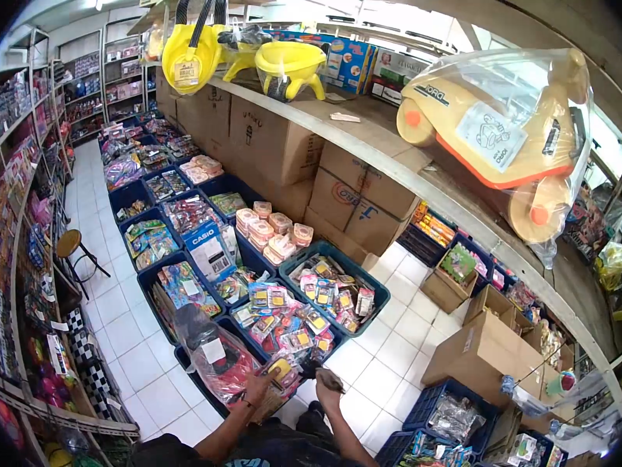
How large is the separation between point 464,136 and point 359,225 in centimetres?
123.8

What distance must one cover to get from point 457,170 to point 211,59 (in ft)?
2.629

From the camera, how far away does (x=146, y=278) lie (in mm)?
1488

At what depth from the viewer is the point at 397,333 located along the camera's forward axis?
180.4 cm

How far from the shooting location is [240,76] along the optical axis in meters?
0.820

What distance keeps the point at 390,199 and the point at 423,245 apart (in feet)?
4.601

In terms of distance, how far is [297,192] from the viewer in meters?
1.902

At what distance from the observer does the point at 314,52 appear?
515 millimetres

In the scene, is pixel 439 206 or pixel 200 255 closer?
pixel 439 206

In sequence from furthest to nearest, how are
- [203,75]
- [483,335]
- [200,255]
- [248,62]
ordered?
1. [200,255]
2. [483,335]
3. [248,62]
4. [203,75]

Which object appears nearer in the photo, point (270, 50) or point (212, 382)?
point (270, 50)

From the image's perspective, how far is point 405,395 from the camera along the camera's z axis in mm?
1412

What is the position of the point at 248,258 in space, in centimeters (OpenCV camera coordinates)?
(-49.9, 20.2, 186.7)

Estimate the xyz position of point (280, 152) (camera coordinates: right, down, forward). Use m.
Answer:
(-0.217, -0.573, 1.607)

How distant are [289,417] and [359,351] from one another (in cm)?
73.5

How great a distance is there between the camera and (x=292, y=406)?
1.218 metres

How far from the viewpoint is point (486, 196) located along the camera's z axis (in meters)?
0.446

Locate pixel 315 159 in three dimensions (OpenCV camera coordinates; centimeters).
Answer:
(3.3, -54.8, 171.1)

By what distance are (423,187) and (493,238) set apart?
0.513 feet

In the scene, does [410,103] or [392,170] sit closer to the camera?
[392,170]

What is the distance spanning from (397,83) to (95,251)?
3108mm

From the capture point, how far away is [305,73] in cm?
55.0

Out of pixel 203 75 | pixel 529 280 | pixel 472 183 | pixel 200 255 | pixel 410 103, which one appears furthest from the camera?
pixel 200 255
